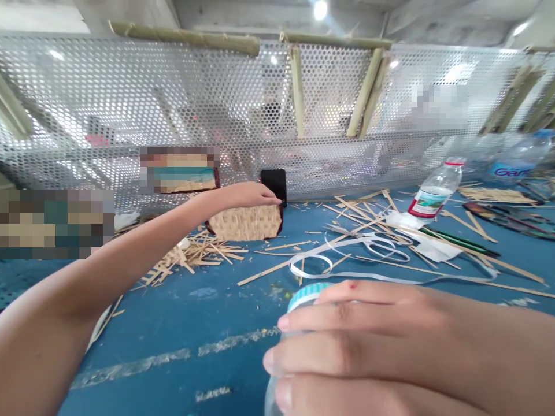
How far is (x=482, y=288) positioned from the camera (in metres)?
0.318

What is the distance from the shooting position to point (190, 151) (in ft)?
1.581

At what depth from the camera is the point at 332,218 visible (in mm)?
533

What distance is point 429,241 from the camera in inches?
16.17

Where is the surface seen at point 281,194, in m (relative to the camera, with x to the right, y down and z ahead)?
(0.012, -0.056, 0.588)

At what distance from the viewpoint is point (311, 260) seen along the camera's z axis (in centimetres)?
39.2

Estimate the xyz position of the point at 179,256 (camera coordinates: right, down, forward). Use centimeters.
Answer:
(-21.5, 14.2, 39.9)

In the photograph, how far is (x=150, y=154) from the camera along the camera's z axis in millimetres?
452

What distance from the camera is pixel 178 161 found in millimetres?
474

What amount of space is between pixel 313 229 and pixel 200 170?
367mm

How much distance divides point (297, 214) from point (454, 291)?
15.48 inches

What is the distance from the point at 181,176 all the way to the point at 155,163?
0.232ft

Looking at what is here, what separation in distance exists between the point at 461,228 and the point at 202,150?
2.395 ft

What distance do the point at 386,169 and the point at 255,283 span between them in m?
0.863

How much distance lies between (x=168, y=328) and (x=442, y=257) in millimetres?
527

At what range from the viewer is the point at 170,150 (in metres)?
0.468

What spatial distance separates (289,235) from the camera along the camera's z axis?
0.468 meters

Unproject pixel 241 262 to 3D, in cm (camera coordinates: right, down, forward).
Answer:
(-7.7, 15.6, 39.0)
